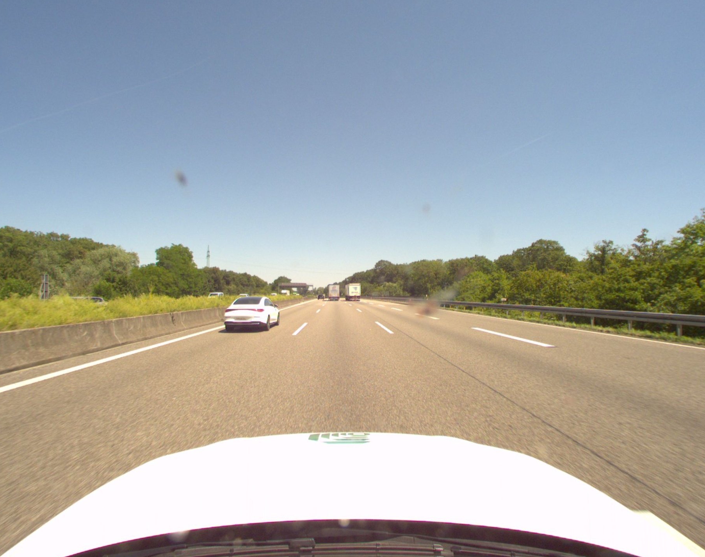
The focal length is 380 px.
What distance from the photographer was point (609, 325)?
17343 mm

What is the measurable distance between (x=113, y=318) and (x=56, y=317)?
226 cm

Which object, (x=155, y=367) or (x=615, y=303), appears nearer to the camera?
(x=155, y=367)

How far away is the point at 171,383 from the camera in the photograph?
21.0 feet

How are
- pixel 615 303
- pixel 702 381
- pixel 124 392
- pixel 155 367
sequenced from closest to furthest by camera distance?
pixel 124 392 < pixel 702 381 < pixel 155 367 < pixel 615 303

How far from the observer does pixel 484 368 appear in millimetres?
7628

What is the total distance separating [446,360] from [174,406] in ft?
18.6

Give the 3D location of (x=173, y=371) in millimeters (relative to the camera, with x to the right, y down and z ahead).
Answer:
(-3622, 1859, 7398)

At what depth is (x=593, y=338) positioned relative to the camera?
12397 mm

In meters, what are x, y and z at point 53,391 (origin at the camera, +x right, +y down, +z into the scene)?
(-4.86, 1.81, 5.85)

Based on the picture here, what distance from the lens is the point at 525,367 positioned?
25.0 ft

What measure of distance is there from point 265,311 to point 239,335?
5.30ft

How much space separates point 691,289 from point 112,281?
62242 millimetres

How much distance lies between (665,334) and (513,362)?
7.80 m

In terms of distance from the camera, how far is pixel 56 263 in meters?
59.8

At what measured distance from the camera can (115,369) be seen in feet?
25.3

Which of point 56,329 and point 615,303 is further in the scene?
point 615,303

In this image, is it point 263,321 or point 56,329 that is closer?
point 56,329

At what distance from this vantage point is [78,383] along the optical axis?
650cm

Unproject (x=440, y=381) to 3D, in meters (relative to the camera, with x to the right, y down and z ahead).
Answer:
(1.47, 1.73, 6.46)

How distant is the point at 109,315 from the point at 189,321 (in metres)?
5.81

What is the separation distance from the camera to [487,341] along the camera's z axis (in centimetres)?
1189

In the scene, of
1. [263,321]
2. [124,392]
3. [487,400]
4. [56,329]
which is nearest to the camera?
[487,400]
